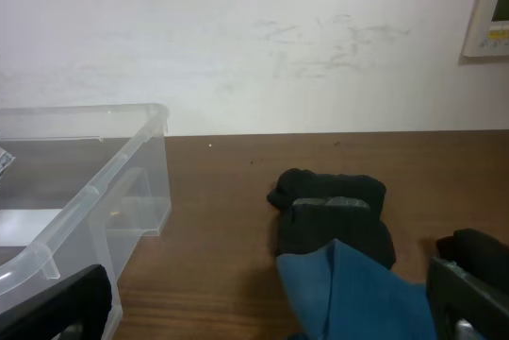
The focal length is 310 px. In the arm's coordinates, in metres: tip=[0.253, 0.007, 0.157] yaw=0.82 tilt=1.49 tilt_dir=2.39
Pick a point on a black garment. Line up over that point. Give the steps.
Black garment: at (302, 184)
Spot straight below the gripper: below the picture
Offset right in the picture ≈ 0.056 m
Offset up in the picture ≈ 0.277 m
Picture right, in the arm's axes = (cos(yaw), sin(yaw)) = (cos(0.82), sin(0.82)) = (0.682, 0.731)
Picture up, in the arm's axes = (-sin(yaw), cos(yaw)) = (-0.731, 0.682)
Move = offset right · picture right + offset up · picture up = 0.056 · (0.682, 0.731) + 0.277 · (-0.731, 0.682) = (-0.164, 0.230) m
New position = tip + move = (0.253, 0.007) + (-0.164, 0.230) = (0.089, 0.237) m
Length of the move = √((-0.164)² + 0.230²) = 0.282 m
Lined up before moving (within 0.02 m)? 0.282 ≥ 0.02, so no
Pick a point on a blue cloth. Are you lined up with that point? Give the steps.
Blue cloth: at (354, 302)
Spot straight below the gripper: below the picture
Offset right in the picture ≈ 0.062 m
Offset up in the picture ≈ 0.066 m
Picture right, in the arm's axes = (cos(yaw), sin(yaw)) = (cos(0.82), sin(0.82)) = (0.682, 0.731)
Picture up, in the arm's axes = (-sin(yaw), cos(yaw)) = (-0.731, 0.682)
Move = offset right · picture right + offset up · picture up = 0.062 · (0.682, 0.731) + 0.066 · (-0.731, 0.682) = (-0.006, 0.090) m
New position = tip + move = (0.253, 0.007) + (-0.006, 0.090) = (0.247, 0.097) m
Length of the move = √((-0.006)² + 0.090²) = 0.090 m
Lined up (within 0.02 m)? 0.090 ≥ 0.02, so no
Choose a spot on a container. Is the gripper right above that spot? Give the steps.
Container: at (113, 202)
Spot straight below the gripper: below the picture
Offset right in the picture ≈ -0.134 m
Offset up in the picture ≈ 0.164 m
Picture right, in the arm's axes = (cos(yaw), sin(yaw)) = (cos(0.82), sin(0.82)) = (0.682, 0.731)
Picture up, in the arm's axes = (-sin(yaw), cos(yaw)) = (-0.731, 0.682)
Move = offset right · picture right + offset up · picture up = -0.134 · (0.682, 0.731) + 0.164 · (-0.731, 0.682) = (-0.211, 0.014) m
New position = tip + move = (0.253, 0.007) + (-0.211, 0.014) = (0.042, 0.021) m
Length of the move = √((-0.211)² + 0.014²) = 0.211 m
Lined up (within 0.02 m)? 0.211 ≥ 0.02, so no
